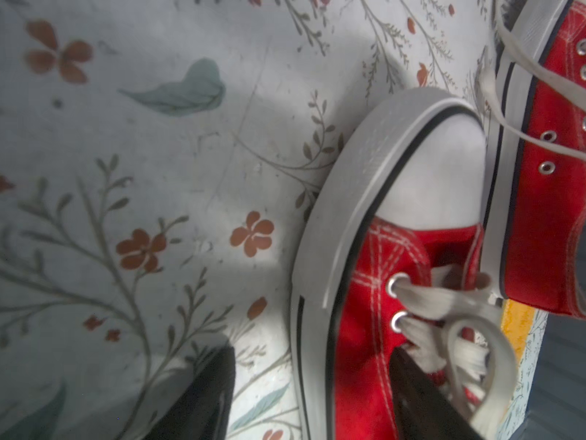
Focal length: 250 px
> Give me the depth of the spot at pixel <83, 309>. No need to be exact.
0.07 m
> The spot at pixel <127, 230> — depth? No need to be exact.
0.08 m
> Tell me how far it is between the spot at pixel <548, 109> and the spot at pixel <127, 230>. No need to be exact.
0.25 m
